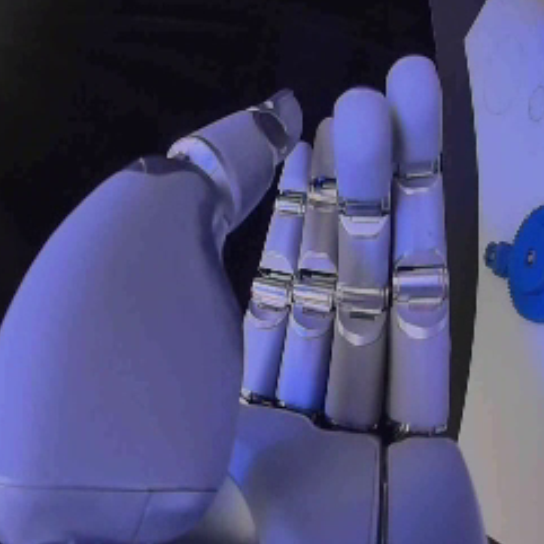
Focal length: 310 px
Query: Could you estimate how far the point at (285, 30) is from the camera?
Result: about 769 mm
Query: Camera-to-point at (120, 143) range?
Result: about 660 mm
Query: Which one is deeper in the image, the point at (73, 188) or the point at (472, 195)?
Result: the point at (73, 188)
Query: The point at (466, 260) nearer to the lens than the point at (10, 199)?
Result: yes
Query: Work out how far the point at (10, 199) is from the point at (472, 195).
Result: about 942 mm
